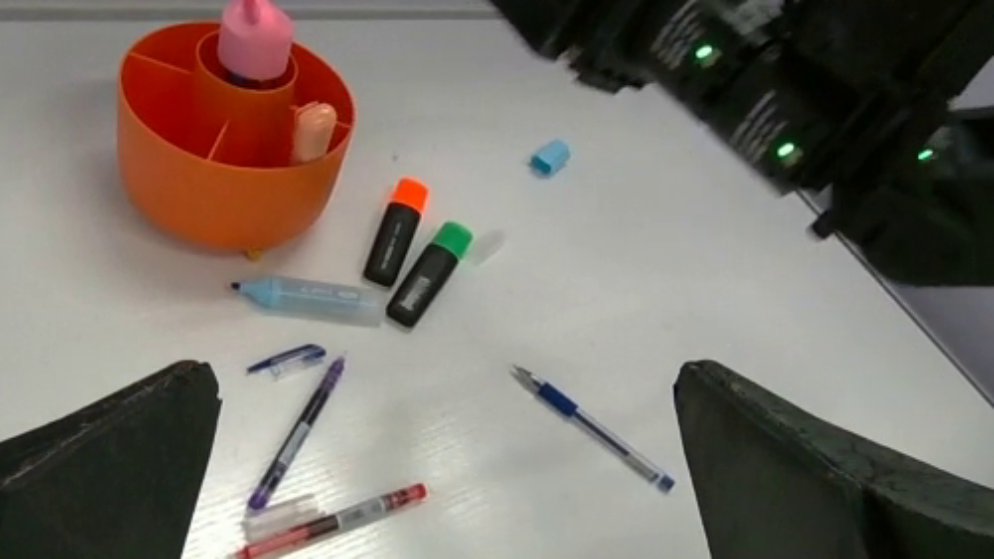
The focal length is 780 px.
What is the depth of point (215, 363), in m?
0.474
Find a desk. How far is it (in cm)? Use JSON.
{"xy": [32, 339], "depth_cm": 44.2}
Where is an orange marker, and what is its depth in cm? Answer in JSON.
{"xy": [398, 229], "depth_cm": 58.2}
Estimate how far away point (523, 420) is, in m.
0.530
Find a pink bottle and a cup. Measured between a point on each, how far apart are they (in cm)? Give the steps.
Pink bottle: pixel (253, 36), depth: about 45.0 cm
Cup: pixel (173, 180), depth: about 46.3 cm
Gap across the image: about 9.6 cm
Depth gap = 46.3 - 45.0 = 1.3 cm
Straight-line distance = sqrt(gap across the image^2 + depth gap^2) = sqrt(9.6^2 + 1.3^2) = 9.7 cm
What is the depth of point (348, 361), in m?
0.511
